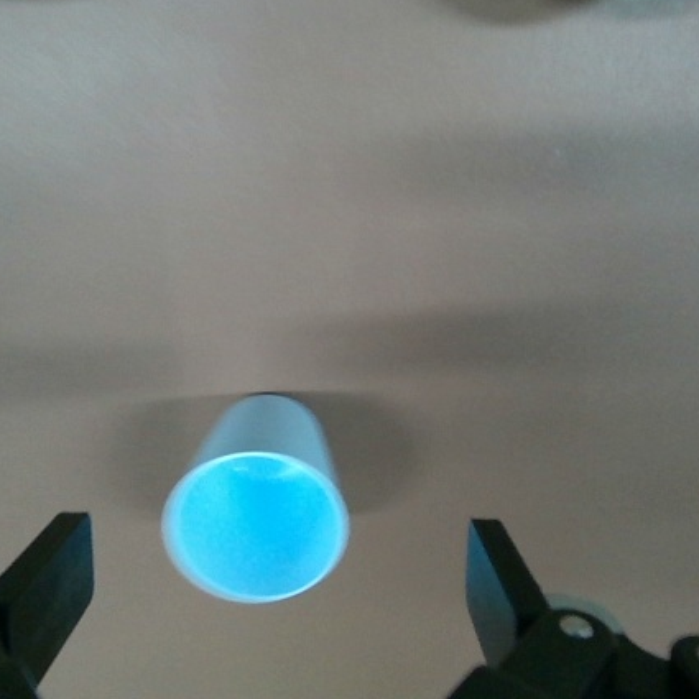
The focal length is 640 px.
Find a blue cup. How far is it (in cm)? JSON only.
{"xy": [255, 518], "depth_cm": 33.4}
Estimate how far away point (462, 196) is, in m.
0.320
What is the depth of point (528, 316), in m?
0.339
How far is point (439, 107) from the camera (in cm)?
30.7
